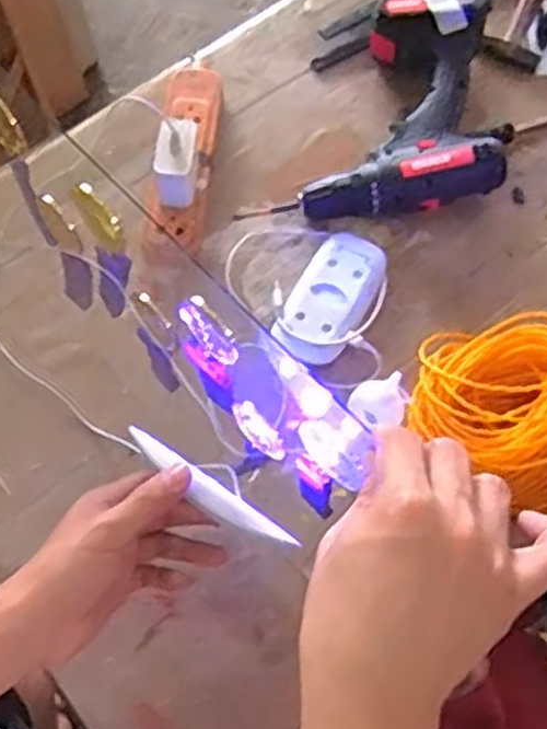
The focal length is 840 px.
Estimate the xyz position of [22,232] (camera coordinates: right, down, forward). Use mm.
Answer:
(-230, -121, 754)

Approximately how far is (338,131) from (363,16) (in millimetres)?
132

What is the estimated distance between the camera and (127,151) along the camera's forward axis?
80.9cm

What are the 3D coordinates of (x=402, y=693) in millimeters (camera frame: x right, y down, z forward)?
(51, 130, 333)

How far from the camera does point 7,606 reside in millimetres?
439

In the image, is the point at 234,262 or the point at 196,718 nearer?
the point at 196,718

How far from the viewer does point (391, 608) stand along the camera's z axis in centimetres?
33.1

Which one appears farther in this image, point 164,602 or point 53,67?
point 53,67

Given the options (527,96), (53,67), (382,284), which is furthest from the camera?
(53,67)

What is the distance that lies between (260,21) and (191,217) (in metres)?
0.26

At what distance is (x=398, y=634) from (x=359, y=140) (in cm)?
59.2

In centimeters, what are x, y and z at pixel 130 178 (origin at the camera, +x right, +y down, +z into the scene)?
(-13.9, -18.0, 80.8)

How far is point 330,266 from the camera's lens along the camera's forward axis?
75.7cm

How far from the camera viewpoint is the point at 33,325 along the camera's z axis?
731 millimetres

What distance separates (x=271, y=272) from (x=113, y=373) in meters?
0.18

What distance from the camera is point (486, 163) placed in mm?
764

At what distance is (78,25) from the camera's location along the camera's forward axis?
62.99 inches

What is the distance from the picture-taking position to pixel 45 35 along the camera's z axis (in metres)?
1.54

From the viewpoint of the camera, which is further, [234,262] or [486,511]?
[234,262]

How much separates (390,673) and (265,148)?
0.59 m

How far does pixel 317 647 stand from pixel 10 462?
1.400 ft

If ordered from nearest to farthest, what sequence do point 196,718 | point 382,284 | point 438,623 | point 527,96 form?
point 438,623, point 196,718, point 382,284, point 527,96

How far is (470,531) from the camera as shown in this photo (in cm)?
34.5
